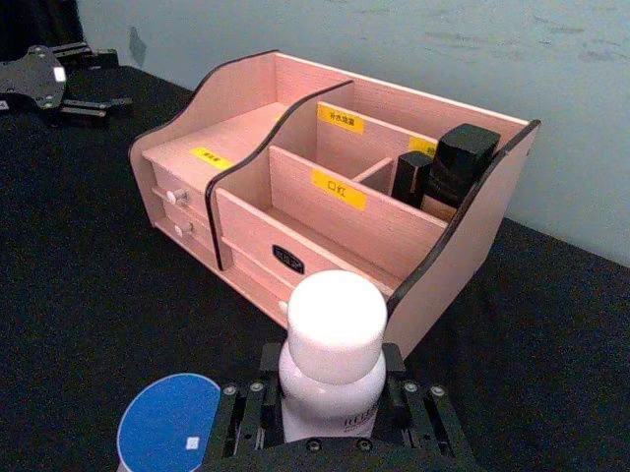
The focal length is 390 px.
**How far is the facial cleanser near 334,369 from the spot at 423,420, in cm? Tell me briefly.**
They're about 3.4 cm apart.

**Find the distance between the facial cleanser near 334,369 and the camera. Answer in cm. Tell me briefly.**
Its depth is about 12.3 cm.

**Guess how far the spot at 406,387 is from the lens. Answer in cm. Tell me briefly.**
Looks like 13.9 cm.

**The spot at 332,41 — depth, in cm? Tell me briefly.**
Roughly 47.0 cm.

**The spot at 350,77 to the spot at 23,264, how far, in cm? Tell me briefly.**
Somewhere around 35.0 cm.

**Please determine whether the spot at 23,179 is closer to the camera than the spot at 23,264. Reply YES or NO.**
NO

